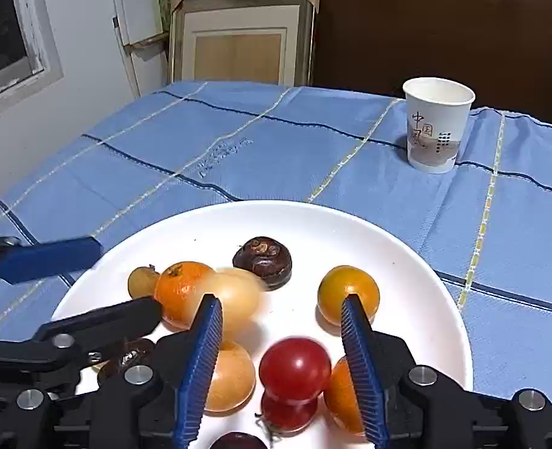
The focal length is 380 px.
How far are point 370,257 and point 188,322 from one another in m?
0.128

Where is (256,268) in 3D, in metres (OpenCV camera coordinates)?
(-0.013, 0.030, 0.254)

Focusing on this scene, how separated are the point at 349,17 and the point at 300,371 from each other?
3.920 feet

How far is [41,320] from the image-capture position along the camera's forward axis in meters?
0.262

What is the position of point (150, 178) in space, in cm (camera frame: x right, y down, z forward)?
(-14.2, -5.1, 40.5)

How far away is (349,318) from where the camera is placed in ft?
0.354

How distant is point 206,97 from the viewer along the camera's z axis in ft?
1.869

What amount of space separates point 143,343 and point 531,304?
26.4cm

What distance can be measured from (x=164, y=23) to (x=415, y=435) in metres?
1.687

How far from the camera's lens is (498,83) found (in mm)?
931

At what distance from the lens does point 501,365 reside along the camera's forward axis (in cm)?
19.7

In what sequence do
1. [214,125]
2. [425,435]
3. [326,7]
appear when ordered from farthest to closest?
[326,7] > [214,125] > [425,435]

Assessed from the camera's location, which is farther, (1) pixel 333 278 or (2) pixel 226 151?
(2) pixel 226 151

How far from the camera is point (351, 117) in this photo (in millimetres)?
465

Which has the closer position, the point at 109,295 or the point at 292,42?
the point at 109,295

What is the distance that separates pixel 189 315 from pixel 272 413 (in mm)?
77

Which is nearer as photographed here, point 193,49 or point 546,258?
point 546,258

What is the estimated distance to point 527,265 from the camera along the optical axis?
25.4cm

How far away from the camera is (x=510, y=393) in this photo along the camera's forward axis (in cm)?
18.1

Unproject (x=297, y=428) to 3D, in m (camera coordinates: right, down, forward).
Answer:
(0.011, 0.106, 0.174)

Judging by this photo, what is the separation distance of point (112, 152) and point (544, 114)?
115.5 cm

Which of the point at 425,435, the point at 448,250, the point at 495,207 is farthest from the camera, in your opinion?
the point at 495,207

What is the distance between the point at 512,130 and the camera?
0.403m
